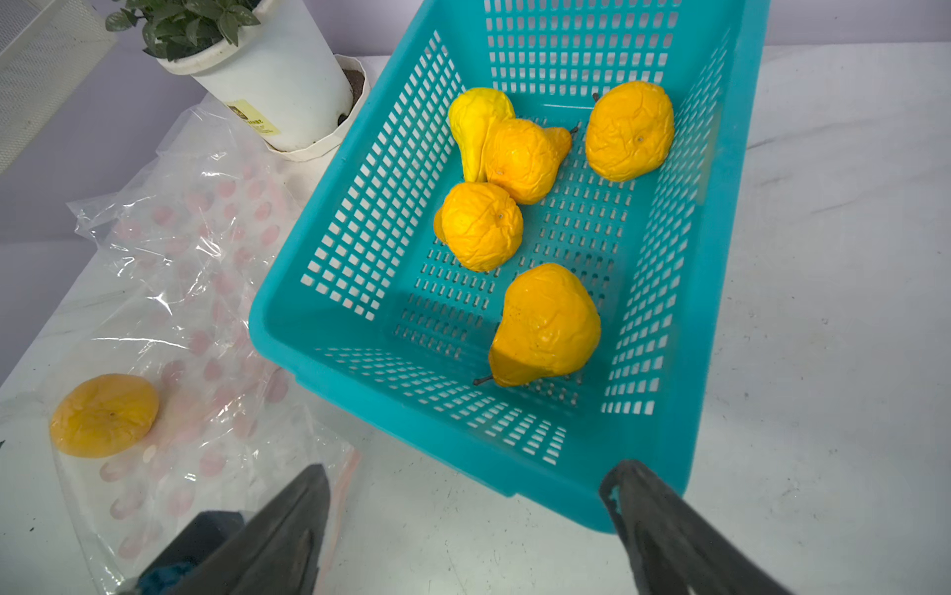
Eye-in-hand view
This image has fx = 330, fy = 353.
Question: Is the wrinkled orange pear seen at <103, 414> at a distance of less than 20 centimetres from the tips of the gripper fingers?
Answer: No.

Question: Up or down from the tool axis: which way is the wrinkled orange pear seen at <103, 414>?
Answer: Down.

